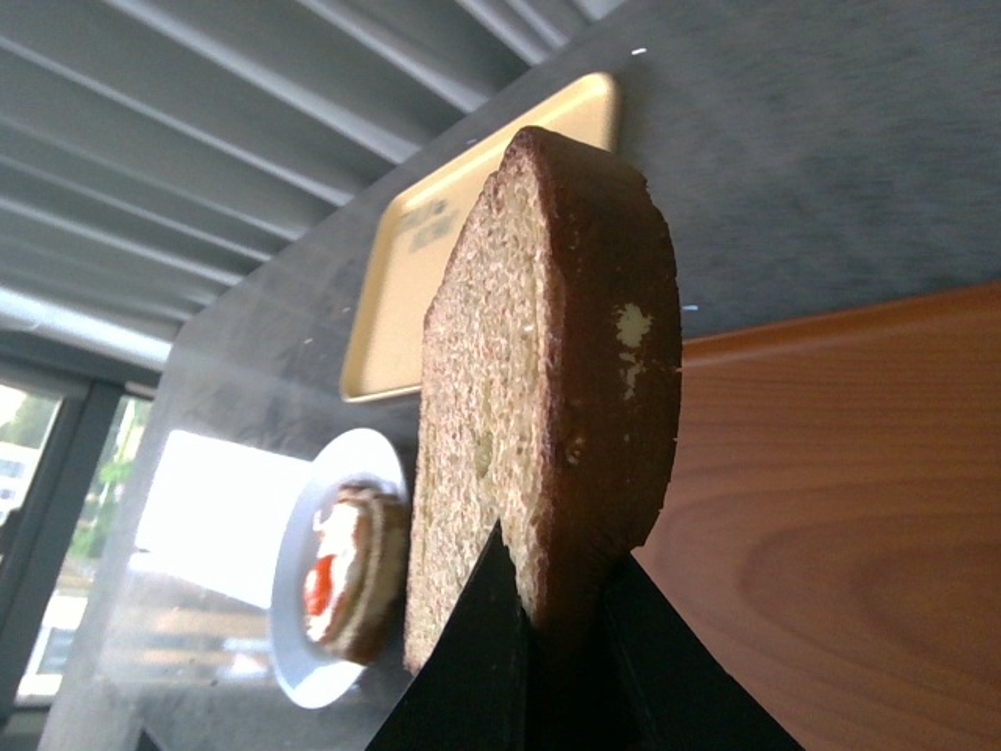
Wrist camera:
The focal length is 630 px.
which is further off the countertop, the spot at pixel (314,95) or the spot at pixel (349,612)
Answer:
the spot at pixel (314,95)
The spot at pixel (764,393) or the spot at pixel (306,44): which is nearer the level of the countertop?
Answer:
the spot at pixel (764,393)
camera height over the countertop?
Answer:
10.2 in
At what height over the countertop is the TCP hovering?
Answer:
7.3 in
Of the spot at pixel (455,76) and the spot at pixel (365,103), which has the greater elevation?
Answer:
the spot at pixel (365,103)
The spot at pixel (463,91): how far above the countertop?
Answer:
0.9 in
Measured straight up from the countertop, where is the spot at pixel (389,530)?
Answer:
1.9 in
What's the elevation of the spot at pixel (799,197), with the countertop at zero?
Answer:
0.0 in
